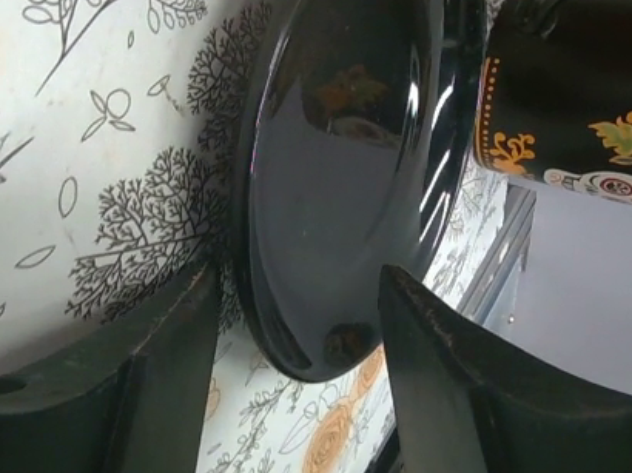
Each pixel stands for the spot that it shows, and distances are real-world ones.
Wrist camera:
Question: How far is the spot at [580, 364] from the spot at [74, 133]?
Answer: That's roughly 0.567 metres.

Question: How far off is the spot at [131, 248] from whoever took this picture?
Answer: It's about 0.128 metres away.

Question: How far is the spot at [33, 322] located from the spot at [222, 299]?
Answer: Around 0.057 metres.

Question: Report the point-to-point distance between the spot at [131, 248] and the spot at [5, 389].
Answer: 0.056 metres or so.

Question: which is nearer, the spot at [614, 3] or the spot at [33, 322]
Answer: The spot at [33, 322], by the look of it.

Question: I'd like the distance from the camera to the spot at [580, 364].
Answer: I'd estimate 0.574 metres.

